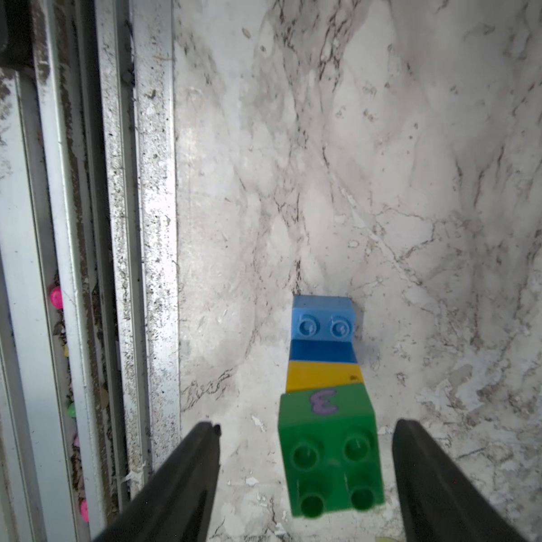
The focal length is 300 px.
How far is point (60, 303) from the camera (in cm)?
17.3
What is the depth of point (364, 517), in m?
0.20
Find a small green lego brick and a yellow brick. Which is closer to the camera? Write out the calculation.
Small green lego brick: at (328, 430), depth ≈ 9.5 cm
Yellow brick: at (310, 375), depth ≈ 12.4 cm
Depths: 9.5 < 12.4
Closer to the camera: small green lego brick
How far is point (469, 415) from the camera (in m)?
0.19
